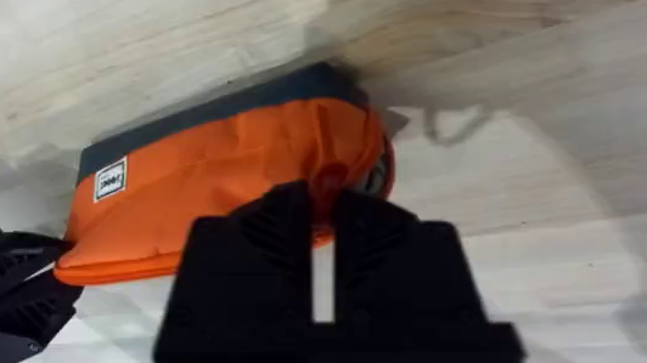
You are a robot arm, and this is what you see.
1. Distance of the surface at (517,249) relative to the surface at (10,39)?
14.2 in.
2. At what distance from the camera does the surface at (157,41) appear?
10.1 in.
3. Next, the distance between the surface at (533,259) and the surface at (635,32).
6.5 in.
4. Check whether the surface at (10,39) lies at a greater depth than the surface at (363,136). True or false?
True.
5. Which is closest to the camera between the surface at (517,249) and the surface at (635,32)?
The surface at (635,32).
